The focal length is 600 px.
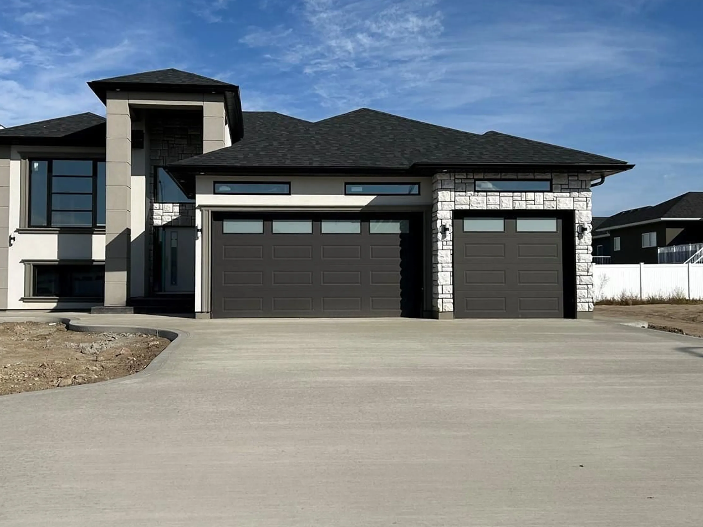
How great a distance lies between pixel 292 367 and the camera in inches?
338

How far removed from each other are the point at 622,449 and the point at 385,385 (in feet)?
9.95

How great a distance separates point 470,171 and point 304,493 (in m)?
14.0

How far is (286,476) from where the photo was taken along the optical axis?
4.28 metres

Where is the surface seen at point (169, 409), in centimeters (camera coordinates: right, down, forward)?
(-188, 150, 606)

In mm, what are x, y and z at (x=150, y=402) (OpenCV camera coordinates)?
(-2151, 1493, 6304)

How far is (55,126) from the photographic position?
2154cm

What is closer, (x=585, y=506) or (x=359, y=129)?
(x=585, y=506)

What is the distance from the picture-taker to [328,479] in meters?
4.25

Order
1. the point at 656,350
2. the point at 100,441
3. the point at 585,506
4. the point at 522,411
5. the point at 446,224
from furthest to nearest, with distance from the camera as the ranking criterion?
the point at 446,224 → the point at 656,350 → the point at 522,411 → the point at 100,441 → the point at 585,506

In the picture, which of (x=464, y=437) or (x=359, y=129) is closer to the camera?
(x=464, y=437)

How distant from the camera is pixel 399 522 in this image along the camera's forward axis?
141 inches

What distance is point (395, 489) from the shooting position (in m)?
4.09

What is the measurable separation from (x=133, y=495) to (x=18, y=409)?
280cm

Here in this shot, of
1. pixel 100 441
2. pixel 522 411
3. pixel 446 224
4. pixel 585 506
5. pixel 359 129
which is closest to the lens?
pixel 585 506

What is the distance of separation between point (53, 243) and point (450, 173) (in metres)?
14.0

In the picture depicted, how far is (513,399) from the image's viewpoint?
676 cm

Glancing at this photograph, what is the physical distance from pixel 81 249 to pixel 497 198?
47.1 ft

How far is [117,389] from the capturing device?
6.87m

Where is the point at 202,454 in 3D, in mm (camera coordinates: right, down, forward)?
(-1188, 1521, 4722)

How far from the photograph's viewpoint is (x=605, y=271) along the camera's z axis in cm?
2617

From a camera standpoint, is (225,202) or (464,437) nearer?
(464,437)

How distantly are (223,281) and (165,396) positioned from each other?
10.5 metres
